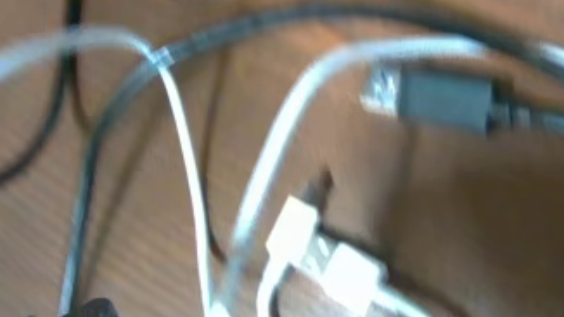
**Which is farther out, the spot at pixel <379, 198> or the spot at pixel <78, 54>?**
The spot at pixel <78, 54>

**How far off is the spot at pixel <113, 52> from the spot at pixel <78, 54>?**
About 0.6 inches

**How far away from the viewer does the spot at pixel <454, 30> sit?**
About 6.3 inches

